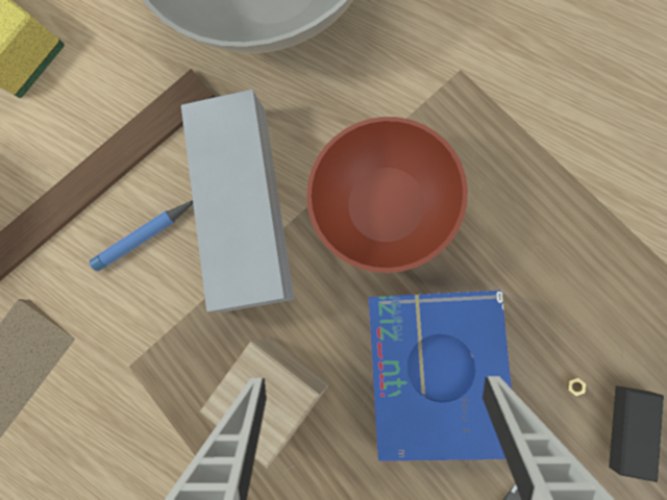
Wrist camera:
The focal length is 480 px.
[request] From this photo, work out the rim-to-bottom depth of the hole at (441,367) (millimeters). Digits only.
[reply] 6
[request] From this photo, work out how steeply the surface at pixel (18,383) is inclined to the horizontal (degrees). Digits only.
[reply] 13
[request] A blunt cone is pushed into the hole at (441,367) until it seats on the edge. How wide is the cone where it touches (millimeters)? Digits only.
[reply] 41
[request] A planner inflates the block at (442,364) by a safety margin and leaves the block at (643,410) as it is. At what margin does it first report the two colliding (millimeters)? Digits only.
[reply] 61
